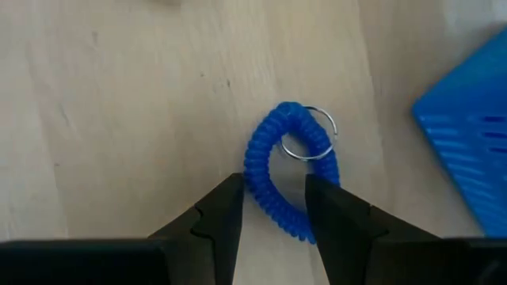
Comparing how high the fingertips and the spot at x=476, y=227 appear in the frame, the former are higher.
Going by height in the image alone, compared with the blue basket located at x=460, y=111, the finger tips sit lower.
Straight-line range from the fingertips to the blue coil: 1.1 in.
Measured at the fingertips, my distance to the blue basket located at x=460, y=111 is 3.0 in.
